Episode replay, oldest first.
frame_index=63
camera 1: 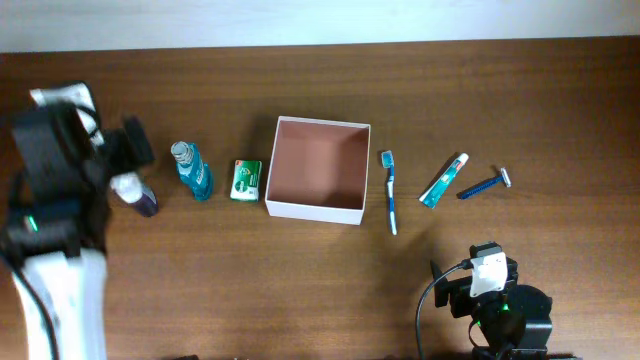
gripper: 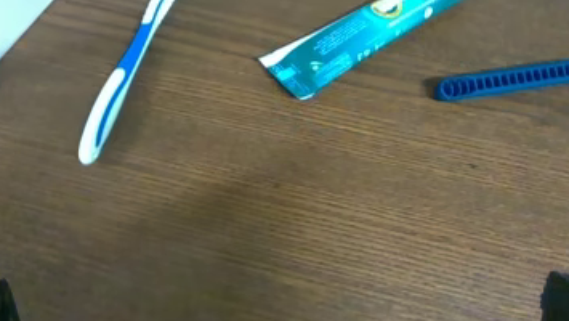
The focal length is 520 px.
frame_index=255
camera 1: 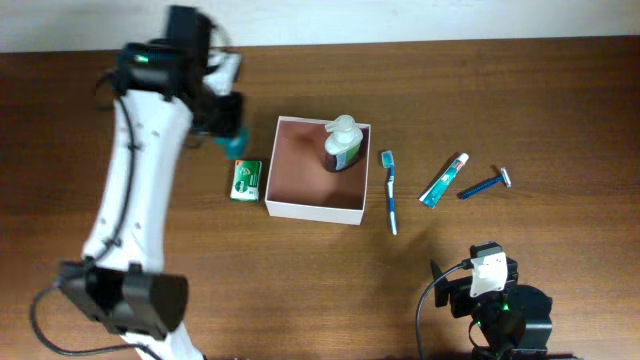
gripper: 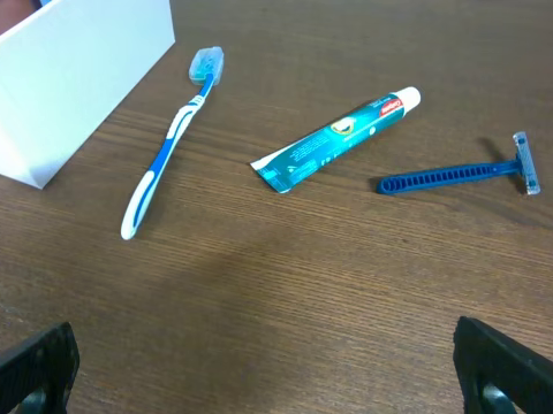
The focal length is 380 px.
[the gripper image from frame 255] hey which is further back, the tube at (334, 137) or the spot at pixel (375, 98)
spot at pixel (375, 98)

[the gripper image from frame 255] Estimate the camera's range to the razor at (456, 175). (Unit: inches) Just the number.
11

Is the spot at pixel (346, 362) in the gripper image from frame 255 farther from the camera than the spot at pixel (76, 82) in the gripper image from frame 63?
No

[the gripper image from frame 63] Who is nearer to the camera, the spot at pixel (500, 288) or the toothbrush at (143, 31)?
spot at pixel (500, 288)

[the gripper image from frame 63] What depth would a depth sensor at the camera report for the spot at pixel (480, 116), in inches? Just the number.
10

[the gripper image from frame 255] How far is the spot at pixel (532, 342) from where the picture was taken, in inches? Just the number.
8

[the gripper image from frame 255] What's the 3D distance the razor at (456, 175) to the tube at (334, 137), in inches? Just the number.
4

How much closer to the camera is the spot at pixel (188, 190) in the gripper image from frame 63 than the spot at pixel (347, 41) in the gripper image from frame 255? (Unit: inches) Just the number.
6

